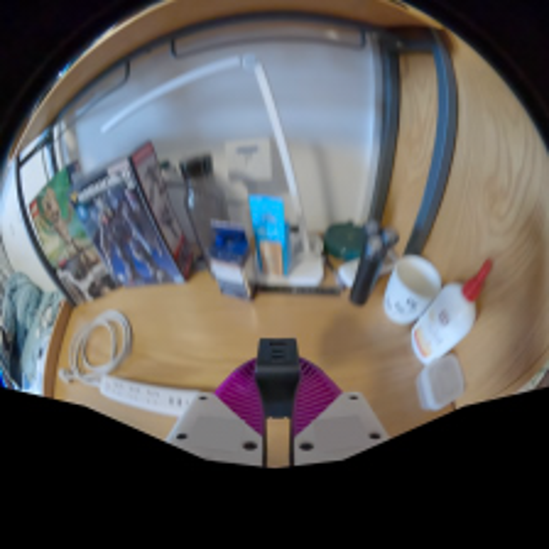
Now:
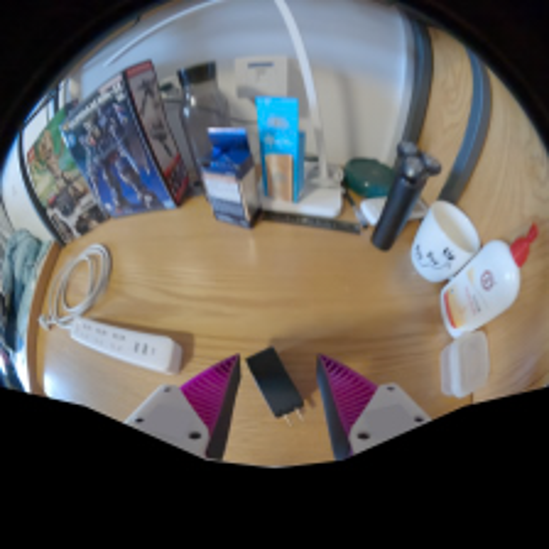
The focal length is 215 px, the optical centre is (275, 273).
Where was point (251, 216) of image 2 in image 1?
[251, 291]
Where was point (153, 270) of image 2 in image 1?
[173, 338]
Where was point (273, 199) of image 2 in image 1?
[267, 274]
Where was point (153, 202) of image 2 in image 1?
[164, 277]
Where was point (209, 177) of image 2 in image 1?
[216, 263]
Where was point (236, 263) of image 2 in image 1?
[243, 330]
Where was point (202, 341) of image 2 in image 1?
hidden
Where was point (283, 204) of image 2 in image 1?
[275, 278]
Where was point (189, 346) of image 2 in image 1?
hidden
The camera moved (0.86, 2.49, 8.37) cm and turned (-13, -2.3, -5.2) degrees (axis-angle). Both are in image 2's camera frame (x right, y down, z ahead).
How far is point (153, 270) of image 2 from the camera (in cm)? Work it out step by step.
Match in image 1: (173, 338)
Lens distortion: too large to triangulate
Depth by eye ≈ 29.6 cm
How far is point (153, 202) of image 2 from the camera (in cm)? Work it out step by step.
Match in image 1: (164, 277)
Lens distortion: too large to triangulate
Depth by eye ≈ 34.1 cm
